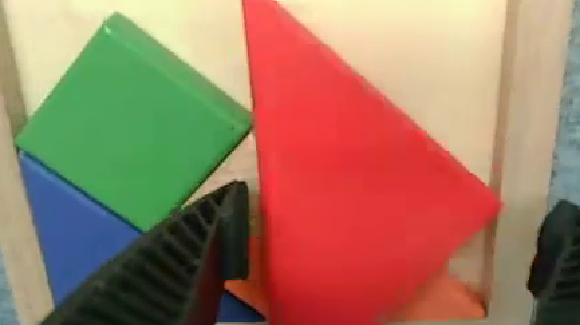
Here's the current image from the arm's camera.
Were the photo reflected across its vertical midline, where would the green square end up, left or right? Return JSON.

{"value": "right"}

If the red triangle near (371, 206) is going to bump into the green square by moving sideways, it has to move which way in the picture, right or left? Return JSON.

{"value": "left"}

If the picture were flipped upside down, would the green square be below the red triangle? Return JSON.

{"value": "yes"}

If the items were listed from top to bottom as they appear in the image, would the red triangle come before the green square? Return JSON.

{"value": "no"}

